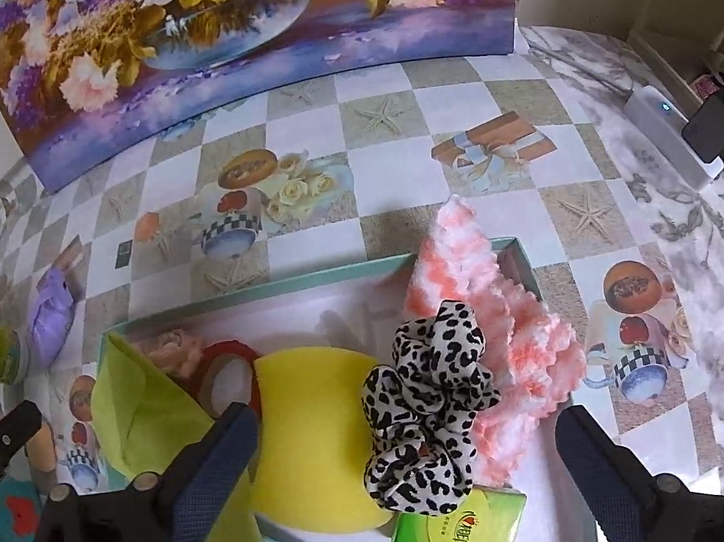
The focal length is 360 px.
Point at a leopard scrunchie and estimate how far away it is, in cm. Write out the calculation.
Position in the image: (427, 409)
Opposite edges: (362, 387), (473, 421)
Size in pixels = sqrt((473 - 362)^2 + (421 - 387)^2) = 116 px
Actual size ≈ 5.0 cm
Distance = focal length * actual size / size in pixels = 360 * 5.0 / 116 = 15.5 cm
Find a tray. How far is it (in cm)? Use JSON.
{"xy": [305, 282], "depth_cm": 19.8}
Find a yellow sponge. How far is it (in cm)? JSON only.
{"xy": [309, 431], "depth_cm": 16.5}
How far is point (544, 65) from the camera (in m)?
0.290
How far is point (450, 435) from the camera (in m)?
0.140
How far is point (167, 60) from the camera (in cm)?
22.5
